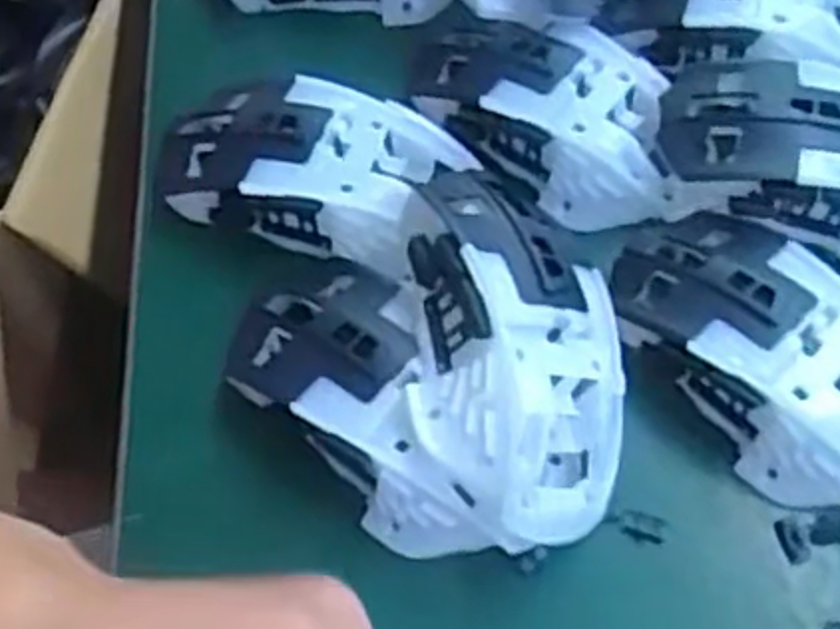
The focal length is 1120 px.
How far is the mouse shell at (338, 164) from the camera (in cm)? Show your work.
Endpoints: (163, 143), (436, 224)
Actual span ~ 9.9 cm
Apparent span = sqrt((436 - 163)**2 + (224 - 143)**2) = 285 px
Depth = focal length * actual span / apparent span = 1120 * 9.9 / 285 = 38.9 cm
